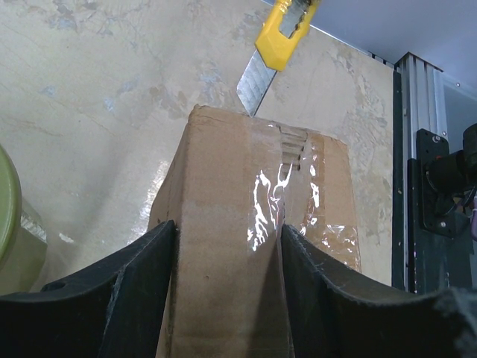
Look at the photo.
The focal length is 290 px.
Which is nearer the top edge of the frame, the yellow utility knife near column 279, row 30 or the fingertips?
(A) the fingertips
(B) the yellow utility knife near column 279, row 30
B
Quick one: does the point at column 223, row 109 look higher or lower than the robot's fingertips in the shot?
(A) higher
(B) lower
A
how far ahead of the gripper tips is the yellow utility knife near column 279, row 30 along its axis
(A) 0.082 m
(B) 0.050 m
A
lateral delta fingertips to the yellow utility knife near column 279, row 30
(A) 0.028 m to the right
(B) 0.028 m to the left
A
